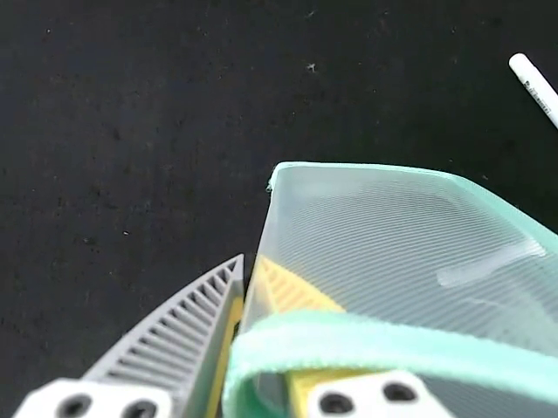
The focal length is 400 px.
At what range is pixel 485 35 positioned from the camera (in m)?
0.230

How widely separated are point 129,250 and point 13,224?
0.239 feet

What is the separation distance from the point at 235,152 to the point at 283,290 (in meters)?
0.135

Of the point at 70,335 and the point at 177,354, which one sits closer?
the point at 177,354

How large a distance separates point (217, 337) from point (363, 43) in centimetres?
19.5

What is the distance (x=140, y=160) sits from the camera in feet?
0.753

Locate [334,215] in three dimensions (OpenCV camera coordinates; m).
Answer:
(0.029, 0.004, 0.210)

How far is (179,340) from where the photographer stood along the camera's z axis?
88mm

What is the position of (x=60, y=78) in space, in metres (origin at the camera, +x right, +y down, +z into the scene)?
(-0.130, -0.078, 0.233)

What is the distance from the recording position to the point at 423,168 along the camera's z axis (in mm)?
230

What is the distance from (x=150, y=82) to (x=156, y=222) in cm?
8.2

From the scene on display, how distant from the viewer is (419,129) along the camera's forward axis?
0.230 meters

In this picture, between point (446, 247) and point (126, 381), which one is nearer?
point (126, 381)

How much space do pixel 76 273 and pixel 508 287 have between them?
228 mm

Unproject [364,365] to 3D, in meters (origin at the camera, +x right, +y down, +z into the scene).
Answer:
(0.017, 0.032, 0.082)

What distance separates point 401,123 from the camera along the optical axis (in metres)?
0.230

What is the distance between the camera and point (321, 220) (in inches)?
8.20

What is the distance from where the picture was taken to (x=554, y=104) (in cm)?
22.8

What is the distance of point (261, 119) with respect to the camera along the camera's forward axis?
0.229 meters

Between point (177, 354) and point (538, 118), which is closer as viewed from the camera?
point (177, 354)

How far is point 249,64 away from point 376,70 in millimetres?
74
